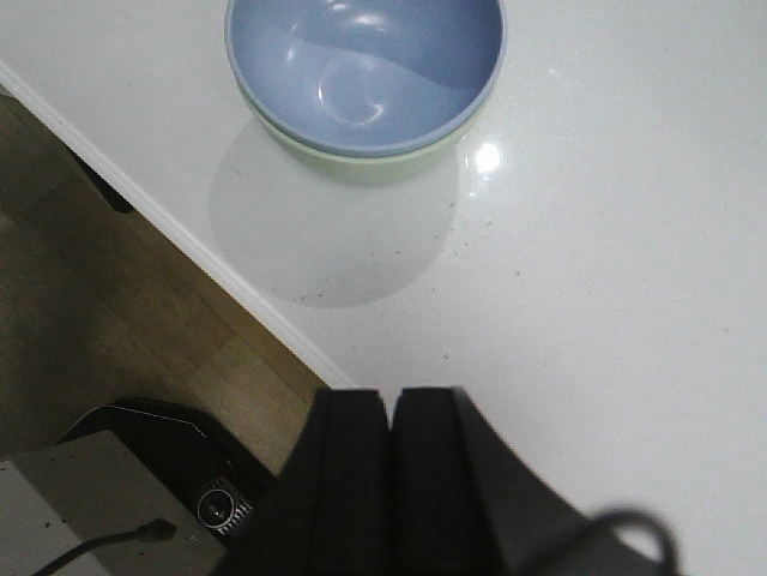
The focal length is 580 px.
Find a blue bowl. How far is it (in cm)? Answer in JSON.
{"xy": [361, 78], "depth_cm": 34.2}
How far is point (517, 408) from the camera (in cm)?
28.8
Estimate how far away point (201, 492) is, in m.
0.906
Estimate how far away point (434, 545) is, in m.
0.075
